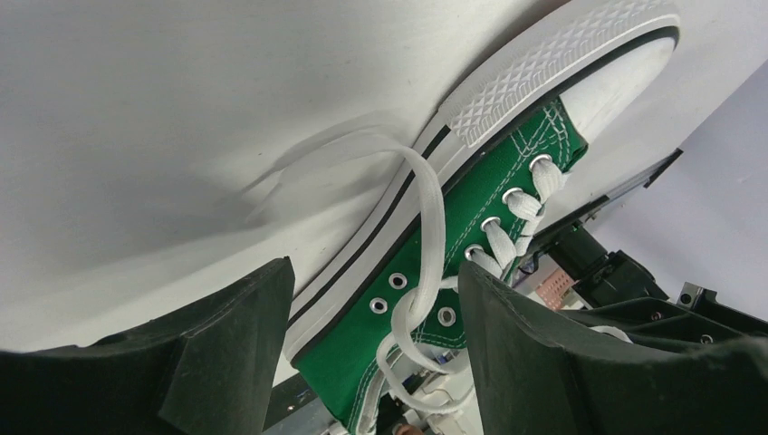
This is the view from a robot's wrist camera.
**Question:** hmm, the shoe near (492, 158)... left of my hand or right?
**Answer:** Right.

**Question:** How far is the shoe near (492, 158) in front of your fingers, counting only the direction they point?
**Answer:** 3.8 centimetres.

